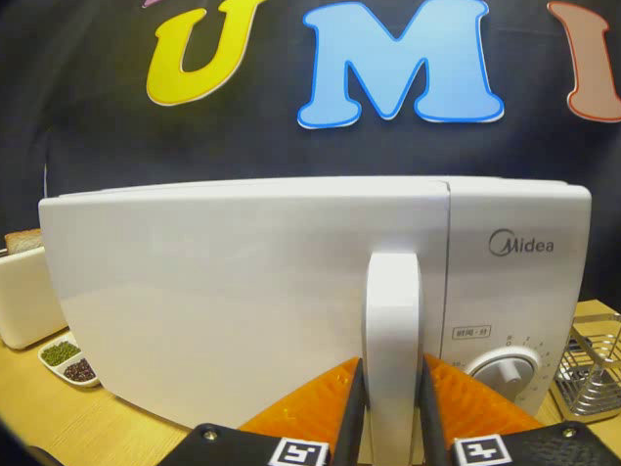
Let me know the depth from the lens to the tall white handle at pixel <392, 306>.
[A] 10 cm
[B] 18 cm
A

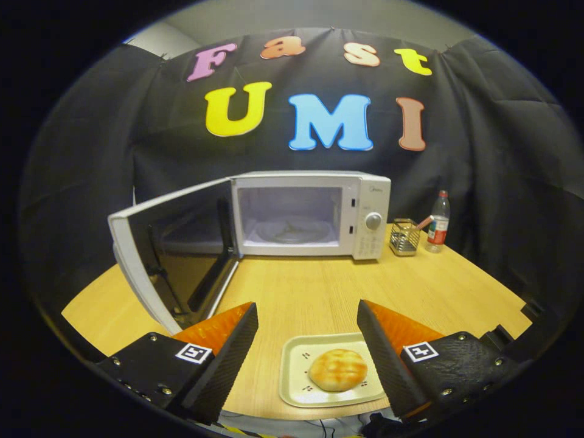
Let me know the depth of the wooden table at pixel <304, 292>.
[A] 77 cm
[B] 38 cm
B

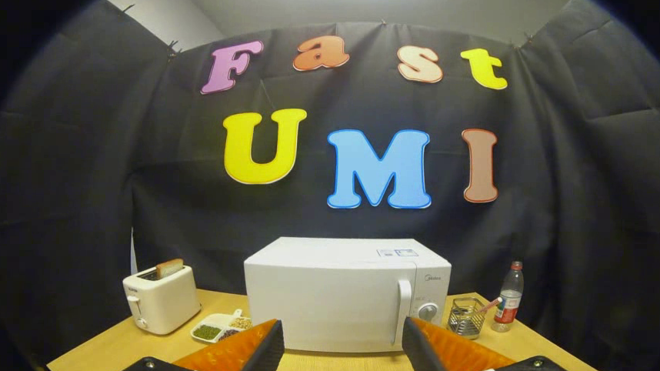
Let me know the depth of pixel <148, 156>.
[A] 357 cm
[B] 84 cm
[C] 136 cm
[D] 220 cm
B

